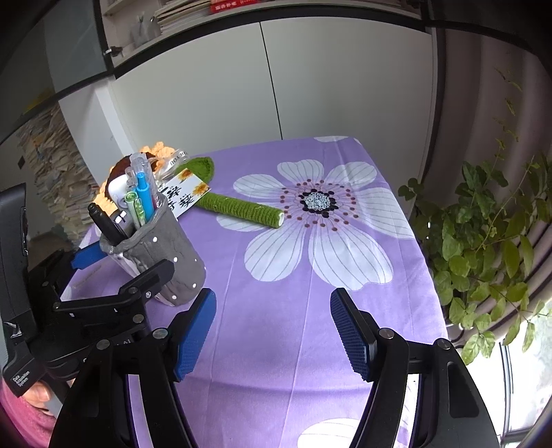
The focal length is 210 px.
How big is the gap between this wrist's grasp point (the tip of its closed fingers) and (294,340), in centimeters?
6.0

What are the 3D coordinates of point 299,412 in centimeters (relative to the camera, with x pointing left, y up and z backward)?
(-1.9, -13.1, -11.7)

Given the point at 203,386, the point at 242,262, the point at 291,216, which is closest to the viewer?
the point at 203,386

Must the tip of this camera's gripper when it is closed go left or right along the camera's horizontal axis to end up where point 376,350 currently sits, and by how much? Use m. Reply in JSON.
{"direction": "right", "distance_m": 0.038}

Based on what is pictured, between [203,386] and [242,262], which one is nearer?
[203,386]

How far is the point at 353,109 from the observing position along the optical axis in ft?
1.716

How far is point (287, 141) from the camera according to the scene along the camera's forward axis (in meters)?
0.410

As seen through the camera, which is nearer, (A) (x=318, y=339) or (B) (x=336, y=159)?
(A) (x=318, y=339)

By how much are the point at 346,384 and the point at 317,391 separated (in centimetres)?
2.3

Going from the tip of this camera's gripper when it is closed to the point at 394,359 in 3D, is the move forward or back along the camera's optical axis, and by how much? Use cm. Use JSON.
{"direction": "back", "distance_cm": 7.2}

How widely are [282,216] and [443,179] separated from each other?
28.50 inches

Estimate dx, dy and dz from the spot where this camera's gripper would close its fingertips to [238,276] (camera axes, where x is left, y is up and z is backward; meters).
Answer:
(0.037, -0.006, -0.083)

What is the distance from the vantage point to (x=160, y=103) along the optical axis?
1.651ft

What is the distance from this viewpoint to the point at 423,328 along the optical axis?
0.138 m

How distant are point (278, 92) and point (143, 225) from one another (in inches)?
21.68

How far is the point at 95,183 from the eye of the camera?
0.749m

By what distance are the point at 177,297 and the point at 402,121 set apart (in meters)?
0.749

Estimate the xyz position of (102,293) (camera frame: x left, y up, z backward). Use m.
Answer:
(0.240, -0.081, -0.218)

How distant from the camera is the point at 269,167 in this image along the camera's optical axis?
13.70 inches

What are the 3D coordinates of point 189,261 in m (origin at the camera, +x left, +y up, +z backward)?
(0.080, -0.024, -0.190)

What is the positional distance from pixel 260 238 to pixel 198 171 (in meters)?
0.199

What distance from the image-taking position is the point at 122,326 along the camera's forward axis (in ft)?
0.292

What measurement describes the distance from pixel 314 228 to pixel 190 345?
0.627 feet

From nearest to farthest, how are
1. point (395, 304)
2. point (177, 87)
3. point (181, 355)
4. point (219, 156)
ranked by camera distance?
1. point (181, 355)
2. point (395, 304)
3. point (219, 156)
4. point (177, 87)

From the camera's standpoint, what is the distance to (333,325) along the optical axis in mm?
162

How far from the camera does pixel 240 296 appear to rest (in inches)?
7.72

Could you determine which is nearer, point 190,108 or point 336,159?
point 336,159
